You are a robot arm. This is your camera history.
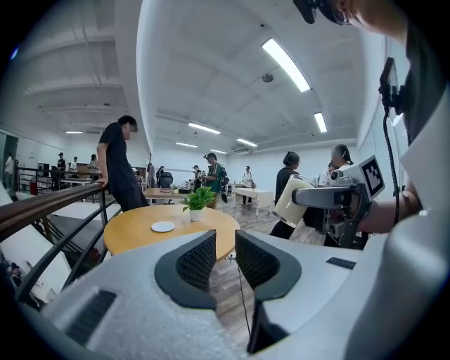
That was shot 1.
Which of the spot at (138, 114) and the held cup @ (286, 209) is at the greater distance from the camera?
the spot at (138, 114)
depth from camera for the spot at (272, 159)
17.4 ft
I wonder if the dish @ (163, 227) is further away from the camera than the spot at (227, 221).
nope
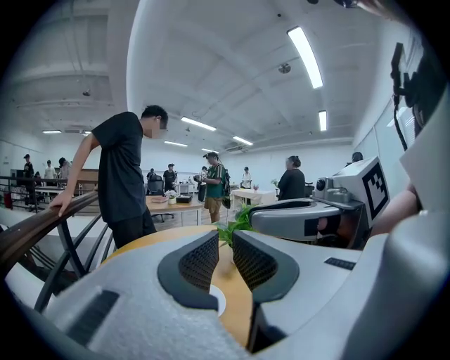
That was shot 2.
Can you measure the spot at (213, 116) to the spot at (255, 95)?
5.8 ft
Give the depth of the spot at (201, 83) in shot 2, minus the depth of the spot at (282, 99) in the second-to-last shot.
-1.5 ft
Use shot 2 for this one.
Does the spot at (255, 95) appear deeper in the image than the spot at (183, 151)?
nope
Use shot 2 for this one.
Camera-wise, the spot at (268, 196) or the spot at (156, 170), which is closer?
the spot at (268, 196)
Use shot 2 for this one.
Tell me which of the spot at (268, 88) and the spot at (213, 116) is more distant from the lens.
the spot at (213, 116)
